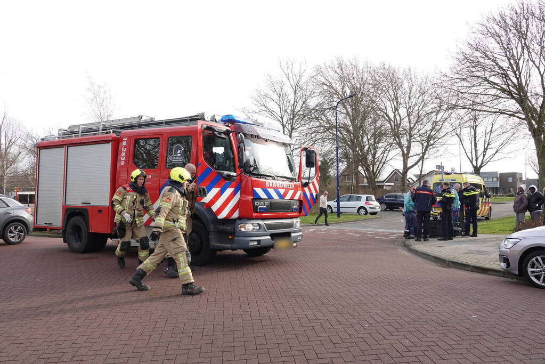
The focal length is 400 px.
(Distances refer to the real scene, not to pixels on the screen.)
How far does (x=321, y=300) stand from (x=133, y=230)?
4162 millimetres

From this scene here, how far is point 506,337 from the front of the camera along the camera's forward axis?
4.17m

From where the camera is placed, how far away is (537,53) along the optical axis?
1759 cm

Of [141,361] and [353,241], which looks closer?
[141,361]

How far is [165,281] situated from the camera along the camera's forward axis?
693 cm

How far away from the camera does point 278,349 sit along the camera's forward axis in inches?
150

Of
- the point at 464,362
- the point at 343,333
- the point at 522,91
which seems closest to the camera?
the point at 464,362

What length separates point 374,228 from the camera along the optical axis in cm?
1969

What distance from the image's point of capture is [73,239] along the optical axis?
10.1m

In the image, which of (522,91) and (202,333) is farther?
(522,91)

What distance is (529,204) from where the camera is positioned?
12.8m

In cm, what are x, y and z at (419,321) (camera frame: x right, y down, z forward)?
(171, 162, 470)

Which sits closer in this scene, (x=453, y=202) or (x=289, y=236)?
(x=289, y=236)

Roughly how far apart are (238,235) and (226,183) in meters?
1.04

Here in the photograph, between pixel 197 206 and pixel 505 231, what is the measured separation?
12156 mm

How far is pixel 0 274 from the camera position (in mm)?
7598

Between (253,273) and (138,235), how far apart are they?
7.71 feet

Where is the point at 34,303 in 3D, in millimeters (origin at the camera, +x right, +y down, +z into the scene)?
(-3268, 1667, 5535)

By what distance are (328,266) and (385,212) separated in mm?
26729

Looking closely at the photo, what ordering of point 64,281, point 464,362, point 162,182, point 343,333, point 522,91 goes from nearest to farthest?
1. point 464,362
2. point 343,333
3. point 64,281
4. point 162,182
5. point 522,91

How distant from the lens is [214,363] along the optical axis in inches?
138

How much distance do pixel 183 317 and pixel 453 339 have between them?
9.82 feet

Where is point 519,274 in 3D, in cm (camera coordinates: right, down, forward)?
(421, 158, 688)
